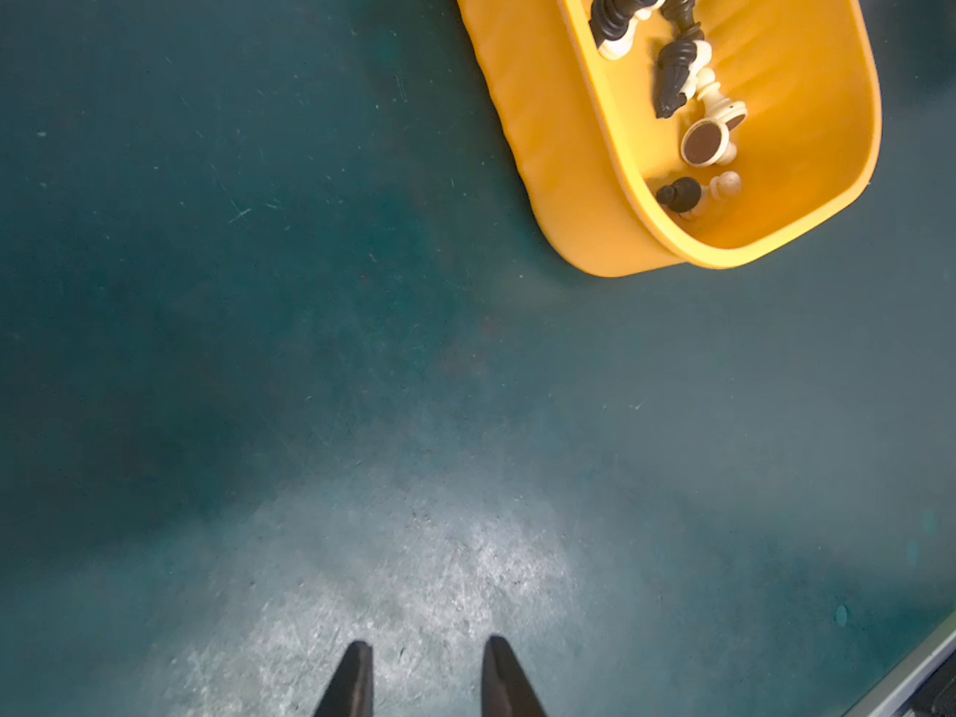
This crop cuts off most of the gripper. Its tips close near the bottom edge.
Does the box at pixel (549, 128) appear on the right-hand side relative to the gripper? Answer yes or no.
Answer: Yes
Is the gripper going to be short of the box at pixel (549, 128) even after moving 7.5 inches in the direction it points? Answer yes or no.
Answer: No
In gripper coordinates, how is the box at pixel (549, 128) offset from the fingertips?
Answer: Right 1.8 inches; up 3.6 inches; forward 5.8 inches
